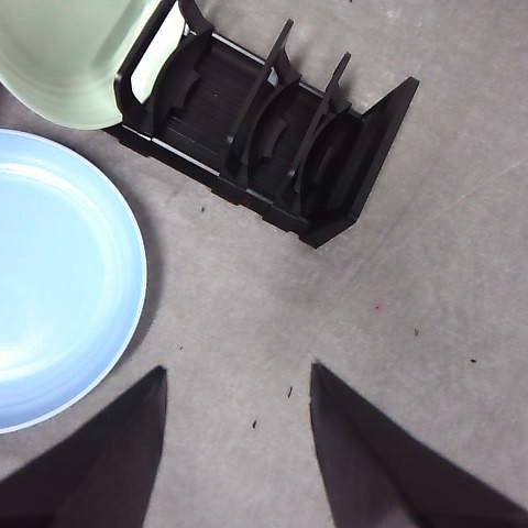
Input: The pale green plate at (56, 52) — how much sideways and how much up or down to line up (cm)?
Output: left 11.7 cm, up 8.2 cm
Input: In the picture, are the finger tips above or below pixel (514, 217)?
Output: below
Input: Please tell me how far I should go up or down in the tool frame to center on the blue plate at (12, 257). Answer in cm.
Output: down 5.0 cm
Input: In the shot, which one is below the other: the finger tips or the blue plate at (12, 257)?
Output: the finger tips
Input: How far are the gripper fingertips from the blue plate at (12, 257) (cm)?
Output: 27.4 cm
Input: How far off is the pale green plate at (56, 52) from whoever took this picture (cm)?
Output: 32.2 cm
